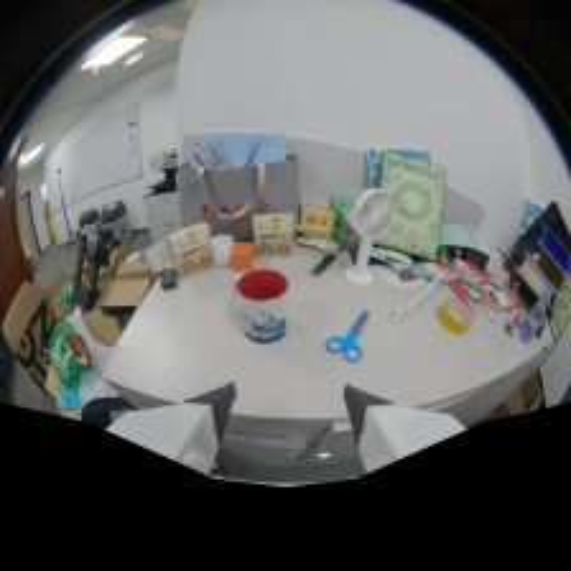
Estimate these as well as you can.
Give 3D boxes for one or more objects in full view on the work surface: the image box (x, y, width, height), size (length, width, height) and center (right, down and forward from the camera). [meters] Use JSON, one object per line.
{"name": "white mug", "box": [232, 270, 56, 74], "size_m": [0.086, 0.084, 0.093], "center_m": [-0.040, 0.036, 0.361]}

